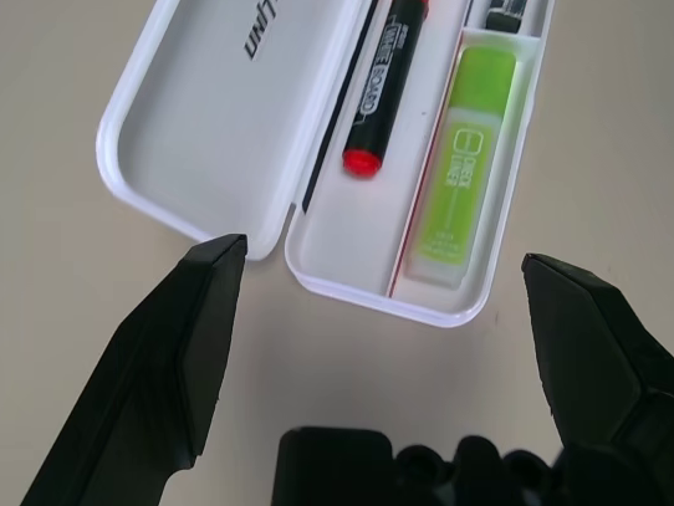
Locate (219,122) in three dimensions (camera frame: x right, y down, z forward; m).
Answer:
(-0.043, -0.048, 0.181)

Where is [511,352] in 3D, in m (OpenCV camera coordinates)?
(0.069, 0.039, 0.193)

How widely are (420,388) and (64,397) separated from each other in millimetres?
155

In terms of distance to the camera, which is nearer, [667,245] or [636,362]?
[636,362]

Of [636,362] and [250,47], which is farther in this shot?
[250,47]

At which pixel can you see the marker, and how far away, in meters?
[386,67], 0.227 meters

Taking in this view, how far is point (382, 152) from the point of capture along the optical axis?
0.719 ft

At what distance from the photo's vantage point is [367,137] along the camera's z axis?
217 mm

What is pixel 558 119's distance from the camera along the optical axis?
0.22 m

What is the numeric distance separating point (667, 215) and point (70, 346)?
265 millimetres

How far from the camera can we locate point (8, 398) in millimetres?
222

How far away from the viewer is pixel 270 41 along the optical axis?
7.80 inches

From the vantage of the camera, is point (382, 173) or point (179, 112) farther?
point (382, 173)

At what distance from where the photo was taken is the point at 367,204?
0.716 ft

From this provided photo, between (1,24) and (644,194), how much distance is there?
0.36 m

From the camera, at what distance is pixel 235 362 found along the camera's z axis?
0.21 meters

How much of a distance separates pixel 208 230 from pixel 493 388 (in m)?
0.12

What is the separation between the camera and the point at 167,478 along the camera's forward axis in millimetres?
88
